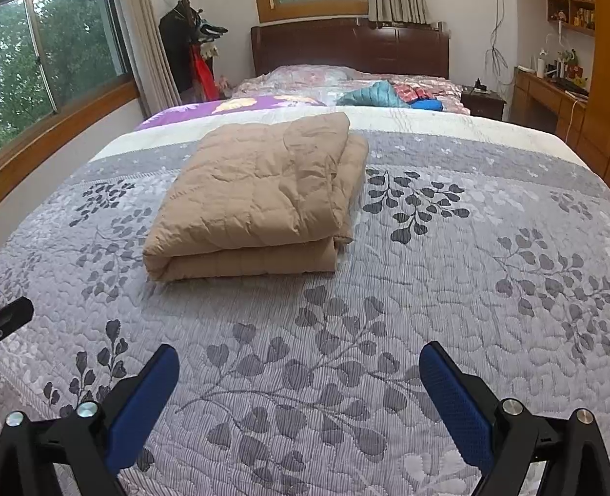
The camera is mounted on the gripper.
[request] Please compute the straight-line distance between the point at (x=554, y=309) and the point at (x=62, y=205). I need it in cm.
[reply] 92.3 cm
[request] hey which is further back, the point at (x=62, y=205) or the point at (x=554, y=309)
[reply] the point at (x=62, y=205)
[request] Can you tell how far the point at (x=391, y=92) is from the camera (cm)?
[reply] 132.7 cm
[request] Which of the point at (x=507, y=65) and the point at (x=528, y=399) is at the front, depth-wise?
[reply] the point at (x=528, y=399)
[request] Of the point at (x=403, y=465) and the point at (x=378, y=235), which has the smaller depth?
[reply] the point at (x=403, y=465)
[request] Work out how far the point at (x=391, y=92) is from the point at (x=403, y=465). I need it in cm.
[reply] 154.0 cm
